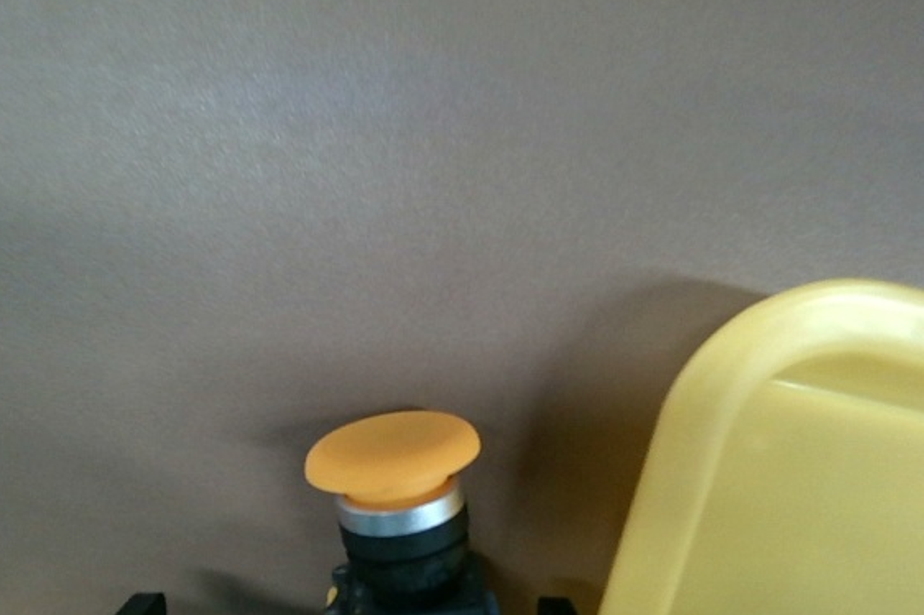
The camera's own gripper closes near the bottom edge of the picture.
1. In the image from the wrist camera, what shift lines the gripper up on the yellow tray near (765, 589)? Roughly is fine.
10cm to the right, 1cm up.
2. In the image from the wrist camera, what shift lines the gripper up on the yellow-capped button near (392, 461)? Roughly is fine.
1cm to the right, 5cm up.
